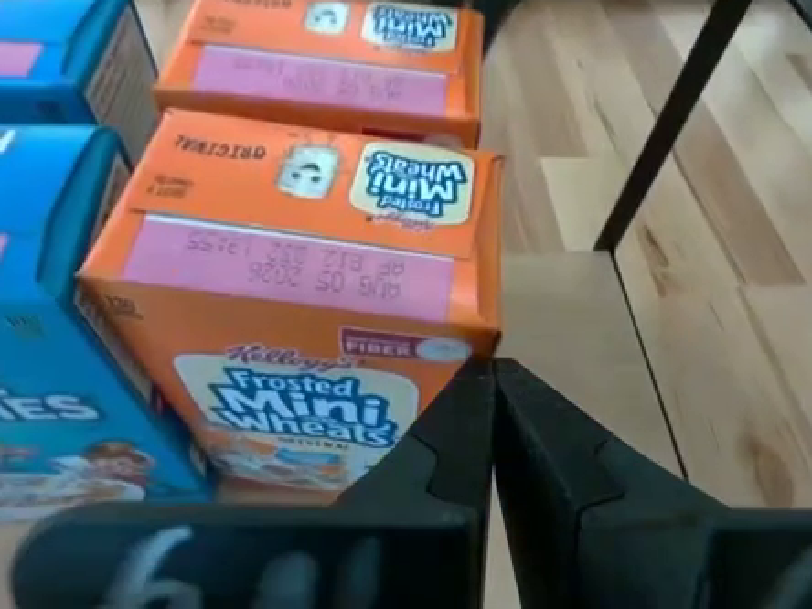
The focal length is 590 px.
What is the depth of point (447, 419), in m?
0.078
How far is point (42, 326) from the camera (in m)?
0.100
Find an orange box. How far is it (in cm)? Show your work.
Location: (322, 61)
Edge pixels: (179, 39), (480, 81)
Apparent span = √((480 − 179)² + (81 − 39)²) = 304 px
Actual span ≈ 6.7 cm
Distance from the camera = focal length × actual span ÷ apparent span = 590 × 6.7 ÷ 304 = 13.0 cm
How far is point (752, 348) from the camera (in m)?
0.299
